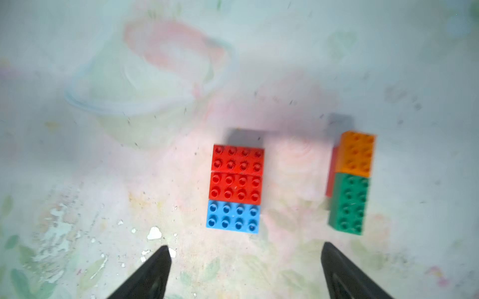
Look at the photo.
Q: What is the real-world size of the blue lego brick at pixel (230, 216) at its longest, in centimetres? Leave out the unit.
A: 6.3
Q: Find the distance between the orange brick at pixel (356, 143) and the camera. Give it in centimetres. Leave out the unit.
A: 20.0
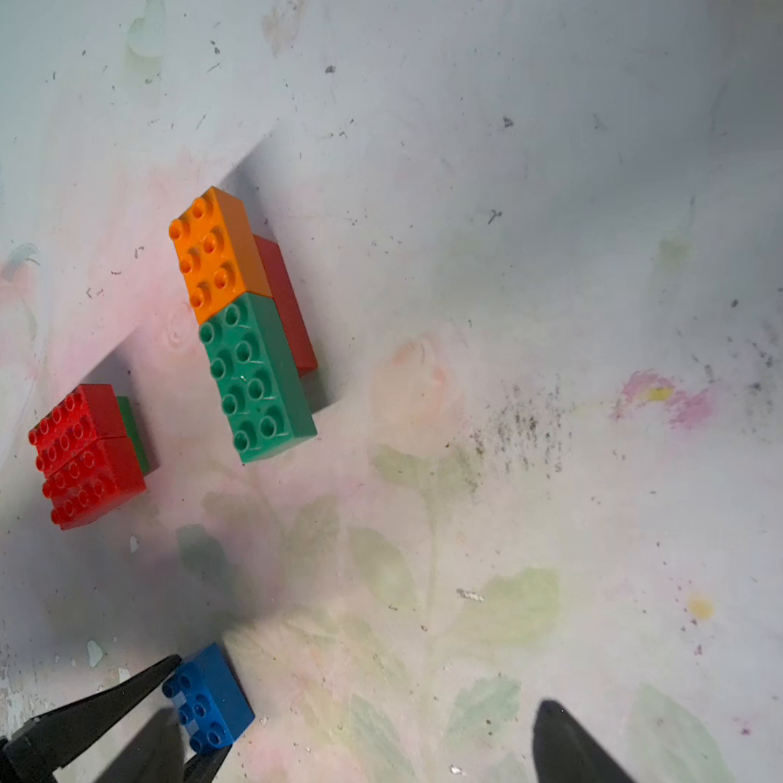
Q: What is the real-world size of the green brick at pixel (255, 373) at its longest, in centimetres? Leave out the unit.
A: 6.5
Q: Find the distance between the small blue brick at pixel (202, 688) and the camera. Give it in centimetres. Leave out the unit.
A: 26.9
